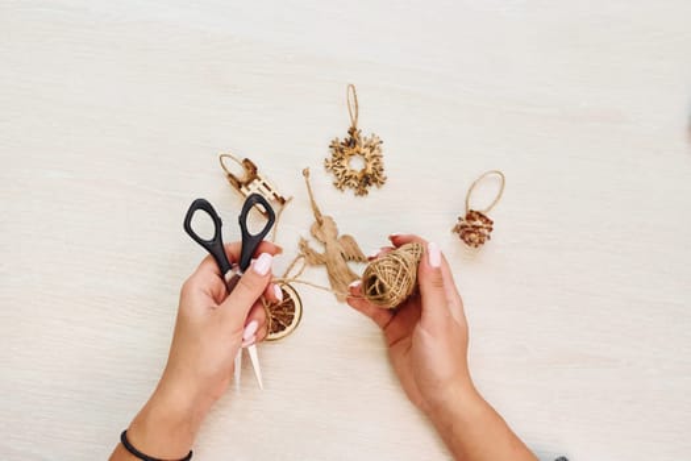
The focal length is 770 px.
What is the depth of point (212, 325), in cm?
66.7
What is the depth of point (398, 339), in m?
0.73
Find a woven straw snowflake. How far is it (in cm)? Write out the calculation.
Location: (352, 152)
Edge pixels: (349, 129), (365, 194)
Size in pixels = √((365 - 349)² + (194 - 129)²) = 67 px
Physical size ≈ 6.5 cm
Distance from the camera = focal length · physical size / size in pixels = 770 · 6.5 / 67 = 74.7 cm
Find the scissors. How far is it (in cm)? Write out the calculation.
Location: (244, 254)
Edge pixels: (209, 203), (259, 387)
Size in pixels = √((259 - 209)² + (387 - 203)²) = 191 px
Physical size ≈ 16.9 cm
Distance from the camera = focal length · physical size / size in pixels = 770 · 16.9 / 191 = 68.1 cm
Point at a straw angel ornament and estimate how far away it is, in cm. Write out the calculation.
Location: (331, 249)
Edge pixels: (303, 170), (345, 297)
Size in pixels = √((345 - 303)² + (297 - 170)²) = 134 px
Physical size ≈ 12.8 cm
Distance from the camera = focal length · physical size / size in pixels = 770 · 12.8 / 134 = 73.6 cm
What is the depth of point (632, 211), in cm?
75.8
